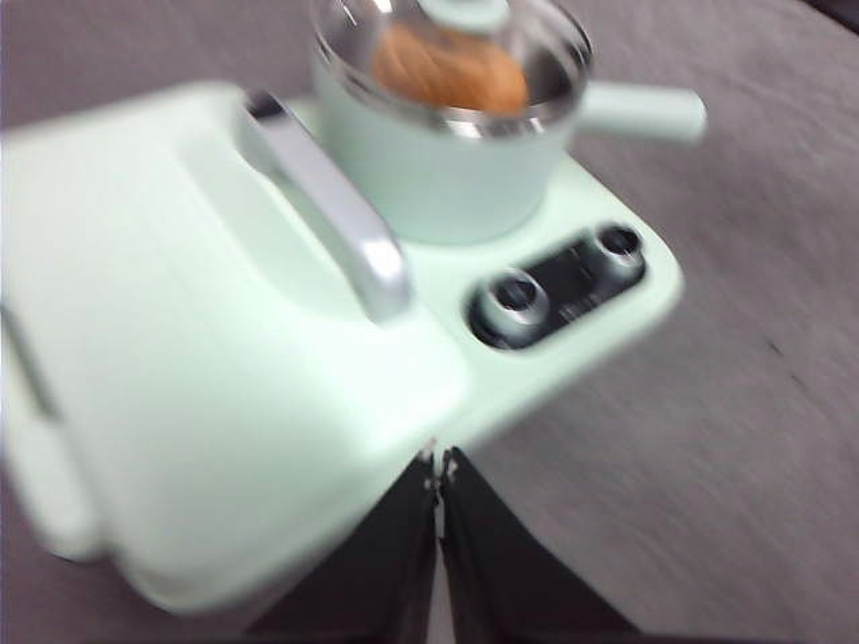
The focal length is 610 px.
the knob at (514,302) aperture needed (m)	0.04
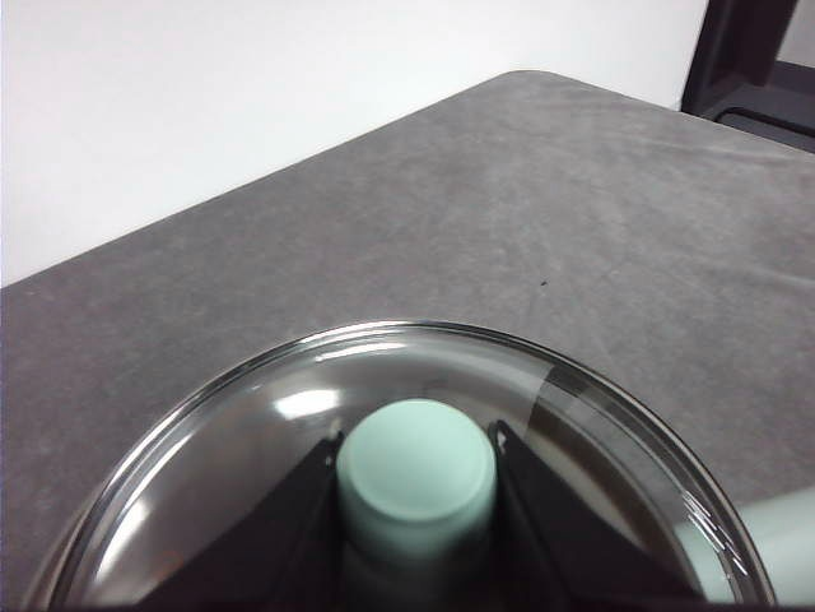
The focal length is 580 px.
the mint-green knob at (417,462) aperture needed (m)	0.03
